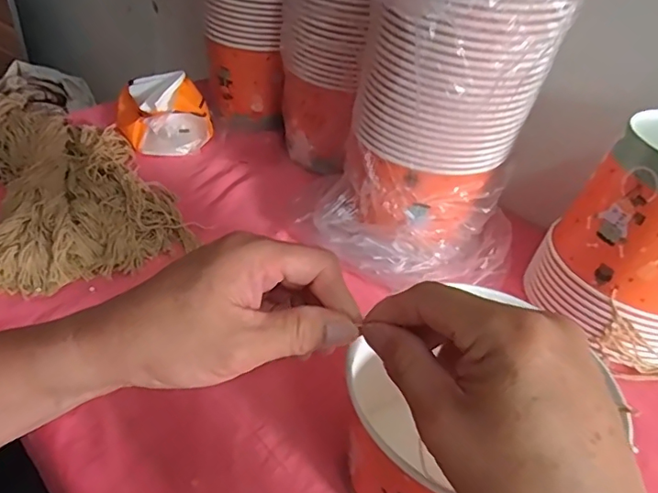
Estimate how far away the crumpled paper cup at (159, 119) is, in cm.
74.9
